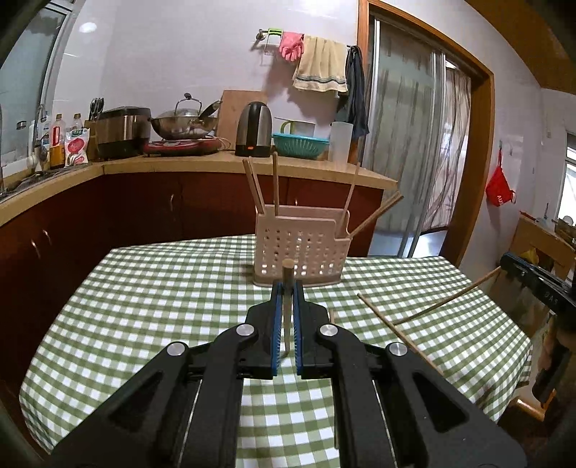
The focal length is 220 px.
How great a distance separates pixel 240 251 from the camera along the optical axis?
0.540 metres

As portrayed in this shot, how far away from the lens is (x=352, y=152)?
121.6cm

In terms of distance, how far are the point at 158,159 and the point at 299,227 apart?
60.9cm

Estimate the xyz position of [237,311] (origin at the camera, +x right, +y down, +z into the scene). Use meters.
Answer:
(-0.083, 0.132, 0.348)

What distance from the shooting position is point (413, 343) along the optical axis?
0.294 meters

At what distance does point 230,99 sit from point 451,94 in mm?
1912

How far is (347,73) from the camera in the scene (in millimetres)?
981

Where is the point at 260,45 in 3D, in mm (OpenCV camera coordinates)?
(-156, -1069, 926)

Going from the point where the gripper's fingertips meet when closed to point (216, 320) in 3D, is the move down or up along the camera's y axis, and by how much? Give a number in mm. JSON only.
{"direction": "down", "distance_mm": 104}

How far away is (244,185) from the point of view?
2.330 feet

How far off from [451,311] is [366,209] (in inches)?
19.97

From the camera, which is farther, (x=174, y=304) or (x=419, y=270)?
(x=419, y=270)

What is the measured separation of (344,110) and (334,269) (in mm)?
999

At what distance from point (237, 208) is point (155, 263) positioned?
1.203ft

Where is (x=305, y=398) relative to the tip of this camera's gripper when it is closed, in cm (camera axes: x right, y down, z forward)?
(2.2, 16.7, 8.3)

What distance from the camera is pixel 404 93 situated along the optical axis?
4.366 feet

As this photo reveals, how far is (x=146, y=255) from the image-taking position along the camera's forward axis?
44.9 centimetres

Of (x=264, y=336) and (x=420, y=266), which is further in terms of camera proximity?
(x=420, y=266)

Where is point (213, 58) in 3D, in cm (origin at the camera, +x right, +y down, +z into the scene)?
(-42.2, -99.0, 92.8)

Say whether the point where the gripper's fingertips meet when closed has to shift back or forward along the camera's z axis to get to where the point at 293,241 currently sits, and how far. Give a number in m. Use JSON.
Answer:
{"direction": "forward", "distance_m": 0.253}

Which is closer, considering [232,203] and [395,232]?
[232,203]

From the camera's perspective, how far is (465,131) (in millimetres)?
1469

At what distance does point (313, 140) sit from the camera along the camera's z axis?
0.924 m

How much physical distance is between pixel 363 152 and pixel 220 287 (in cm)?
130.4

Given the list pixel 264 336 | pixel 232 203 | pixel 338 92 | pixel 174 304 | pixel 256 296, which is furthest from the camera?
pixel 338 92

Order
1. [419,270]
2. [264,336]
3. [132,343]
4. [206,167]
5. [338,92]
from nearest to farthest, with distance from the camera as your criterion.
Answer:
[264,336]
[132,343]
[419,270]
[206,167]
[338,92]

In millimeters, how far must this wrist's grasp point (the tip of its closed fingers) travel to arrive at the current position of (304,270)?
287
